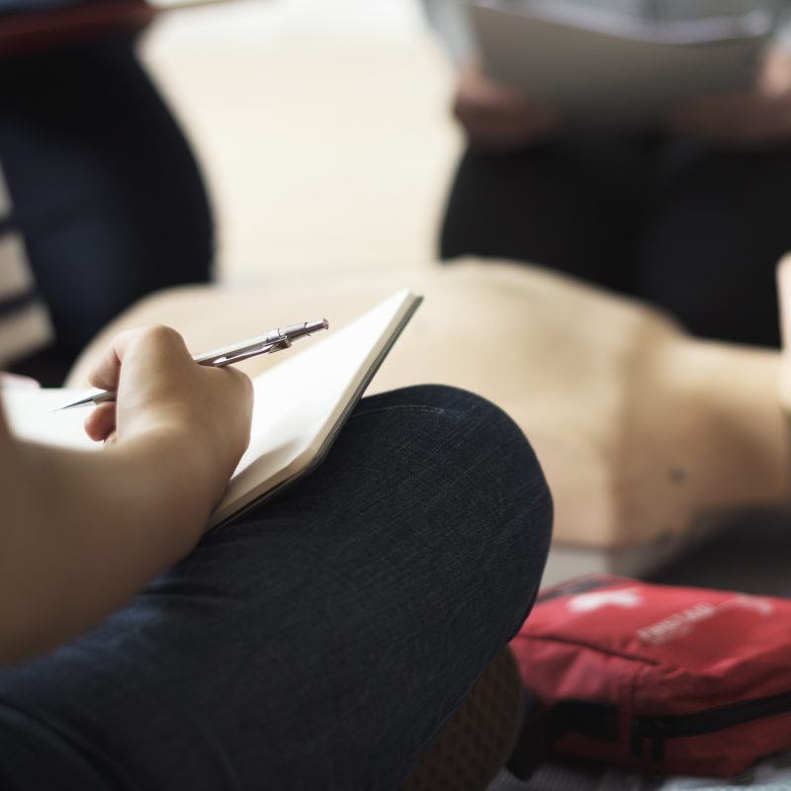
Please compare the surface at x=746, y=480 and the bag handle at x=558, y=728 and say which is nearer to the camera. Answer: The bag handle at x=558, y=728
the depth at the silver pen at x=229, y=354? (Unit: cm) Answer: 82.3 centimetres
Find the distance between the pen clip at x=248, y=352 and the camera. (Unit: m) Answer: 0.828 metres
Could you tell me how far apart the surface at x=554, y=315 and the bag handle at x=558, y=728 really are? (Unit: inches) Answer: 19.5 inches
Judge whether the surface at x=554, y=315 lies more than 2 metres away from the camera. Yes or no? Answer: No
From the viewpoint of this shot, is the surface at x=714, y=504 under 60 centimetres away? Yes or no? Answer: No
